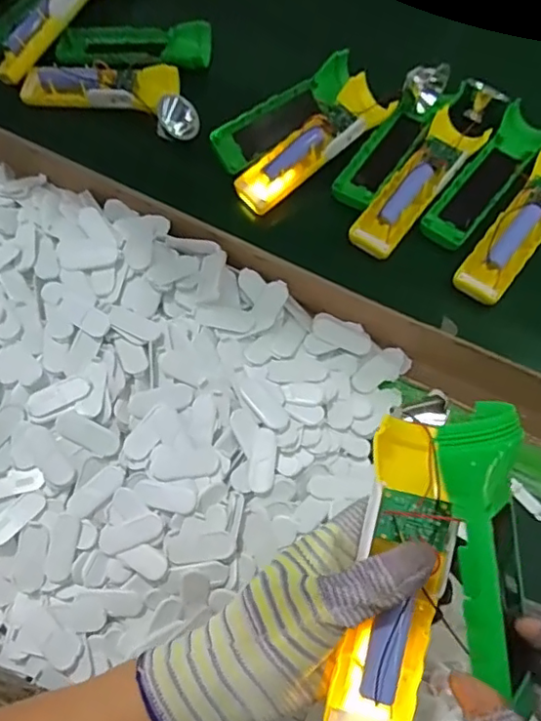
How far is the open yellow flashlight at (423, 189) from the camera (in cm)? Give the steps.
Opposite edges: (459, 129), (365, 253)
Physical span ≈ 14.2 cm
Apparent span = √((459 - 365)² + (253 - 129)²) = 156 px
Focal length ≈ 550 px
Distance = focal length × physical span / apparent span = 550 × 14.2 / 156 = 50.1 cm
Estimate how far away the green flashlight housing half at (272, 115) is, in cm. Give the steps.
Opposite edges: (217, 156), (348, 69)
Physical span ≈ 15.3 cm
Apparent span = √((348 - 217)² + (156 - 69)²) = 157 px
Distance = focal length × physical span / apparent span = 550 × 15.3 / 157 = 53.6 cm
